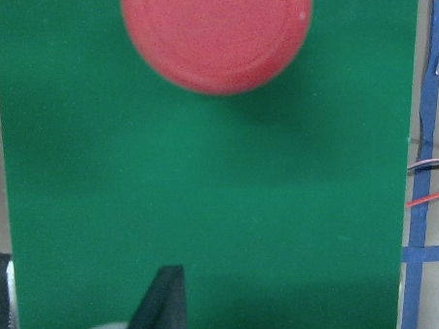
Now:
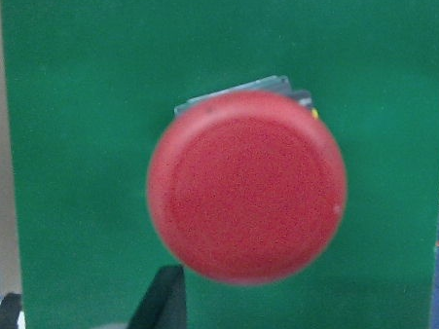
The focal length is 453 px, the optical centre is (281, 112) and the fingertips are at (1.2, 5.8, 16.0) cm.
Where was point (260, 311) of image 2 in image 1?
[243, 272]
